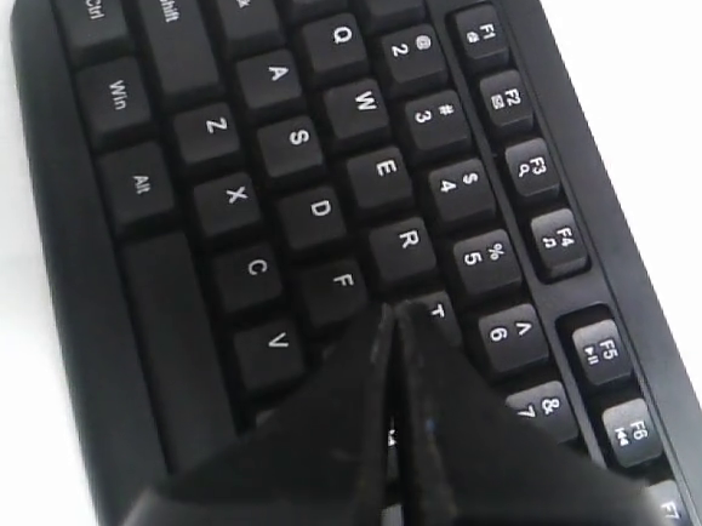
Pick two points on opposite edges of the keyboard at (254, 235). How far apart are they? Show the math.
True span ≈ 14.8 cm
Edges: (43, 235), (629, 235)
Span in pixels = 629 - 43 = 586 px
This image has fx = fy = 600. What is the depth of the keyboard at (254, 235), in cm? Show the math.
Distance from the camera = focal length × true span / span in pixels = 600 × 14.8 / 586 = 15.2 cm
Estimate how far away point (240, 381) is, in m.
0.142
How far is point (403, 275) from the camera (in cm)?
14.7
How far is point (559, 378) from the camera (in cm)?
14.4
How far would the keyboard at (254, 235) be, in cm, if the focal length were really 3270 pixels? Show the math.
Distance from the camera = focal length × true span / span in pixels = 3270 × 14.8 / 586 = 82.6 cm
